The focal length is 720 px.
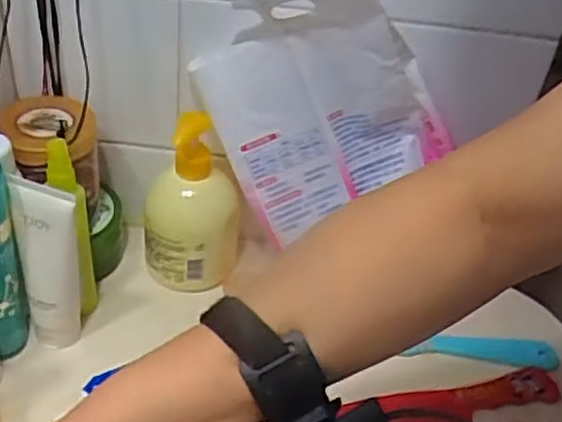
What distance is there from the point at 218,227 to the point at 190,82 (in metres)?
0.14

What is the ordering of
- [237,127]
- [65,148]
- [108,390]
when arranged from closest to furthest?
[108,390]
[65,148]
[237,127]

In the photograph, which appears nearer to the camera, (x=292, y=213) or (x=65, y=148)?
(x=65, y=148)

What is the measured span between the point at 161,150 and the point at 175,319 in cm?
15.7

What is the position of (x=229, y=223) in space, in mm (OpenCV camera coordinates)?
(-47, 12, 655)

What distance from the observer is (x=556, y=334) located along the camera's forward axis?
2.150 feet

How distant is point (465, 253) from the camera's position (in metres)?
0.36

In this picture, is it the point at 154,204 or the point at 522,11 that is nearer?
the point at 522,11

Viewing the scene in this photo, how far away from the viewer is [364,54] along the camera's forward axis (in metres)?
0.56

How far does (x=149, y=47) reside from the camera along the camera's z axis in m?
0.62

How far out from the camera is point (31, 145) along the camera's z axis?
561mm

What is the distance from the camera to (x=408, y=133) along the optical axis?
613 millimetres

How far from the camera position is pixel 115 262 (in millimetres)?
667

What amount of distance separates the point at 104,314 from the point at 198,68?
23.0cm

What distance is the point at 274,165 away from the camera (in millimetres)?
626

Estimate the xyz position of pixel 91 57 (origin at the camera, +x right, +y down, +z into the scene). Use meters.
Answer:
(-0.165, -0.134, 0.622)

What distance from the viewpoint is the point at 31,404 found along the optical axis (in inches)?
22.34

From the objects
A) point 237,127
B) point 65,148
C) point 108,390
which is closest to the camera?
point 108,390

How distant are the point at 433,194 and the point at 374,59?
0.23 m

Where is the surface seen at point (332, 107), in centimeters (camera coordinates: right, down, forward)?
(4.3, -8.6, 59.8)

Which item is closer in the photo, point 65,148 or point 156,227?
point 65,148

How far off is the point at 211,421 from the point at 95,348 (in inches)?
11.30

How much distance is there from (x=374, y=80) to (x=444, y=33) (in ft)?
0.21
